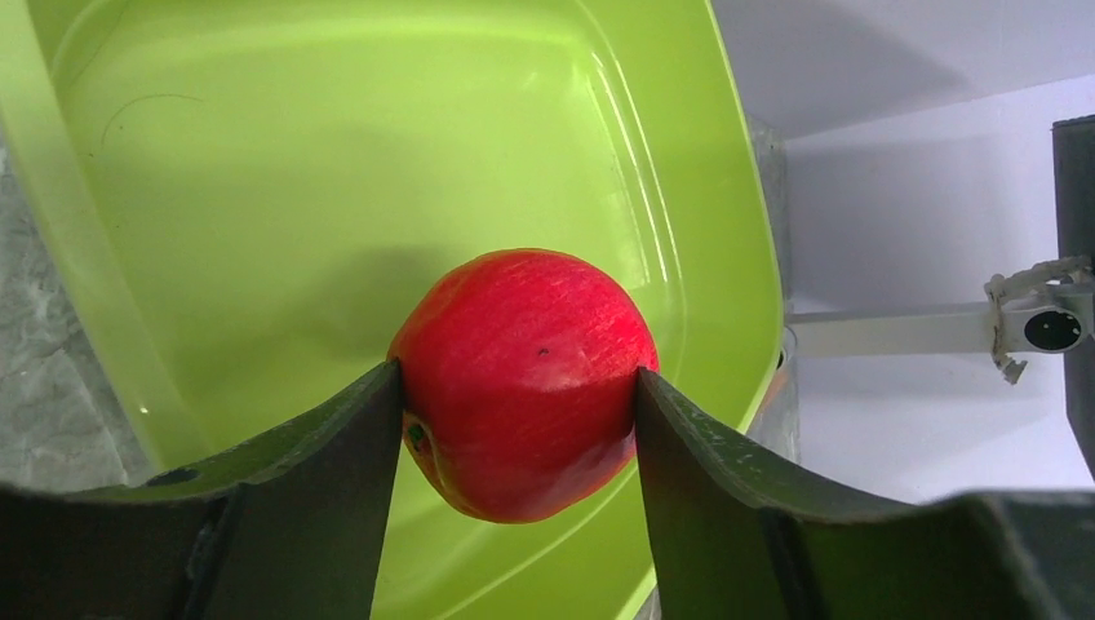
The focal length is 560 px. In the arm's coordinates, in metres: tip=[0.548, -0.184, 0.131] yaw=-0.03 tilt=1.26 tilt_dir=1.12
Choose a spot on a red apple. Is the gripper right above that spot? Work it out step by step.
Red apple: pixel (522, 345)
Spot straight below the gripper: (523, 378)
Offset right in the picture ~ -0.014 m
Offset up in the picture ~ 0.008 m
Picture right, in the arm's axes = (cos(yaw), sin(yaw)) = (cos(-0.03), sin(-0.03)) = (1.000, -0.030)
Picture up, in the arm's axes = (-sin(yaw), cos(yaw)) = (0.030, 1.000)
Move = offset right * picture right + offset up * picture up = -0.014 * (1.000, -0.030) + 0.008 * (0.030, 1.000) = (-0.014, 0.008) m
New position = tip + move = (0.548, -0.184) + (-0.014, 0.008) = (0.534, -0.176) m
Length of the move = sqrt((-0.014)**2 + 0.008**2) = 0.016 m
Lined up (within 0.02 m)? 0.016 < 0.02, so yes
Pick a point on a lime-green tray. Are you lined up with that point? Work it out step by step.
Lime-green tray: pixel (283, 151)
Spot straight below the gripper: (523, 378)
Offset right in the picture ~ -0.023 m
Offset up in the picture ~ 0.085 m
Picture right, in the arm's axes = (cos(yaw), sin(yaw)) = (cos(-0.03), sin(-0.03)) = (1.000, -0.030)
Picture up, in the arm's axes = (-sin(yaw), cos(yaw)) = (0.030, 1.000)
Move = offset right * picture right + offset up * picture up = -0.023 * (1.000, -0.030) + 0.085 * (0.030, 1.000) = (-0.020, 0.086) m
New position = tip + move = (0.548, -0.184) + (-0.020, 0.086) = (0.528, -0.098) m
Length of the move = sqrt((-0.020)**2 + 0.086**2) = 0.088 m
Lined up (within 0.02 m)? 0.088 >= 0.02, so no
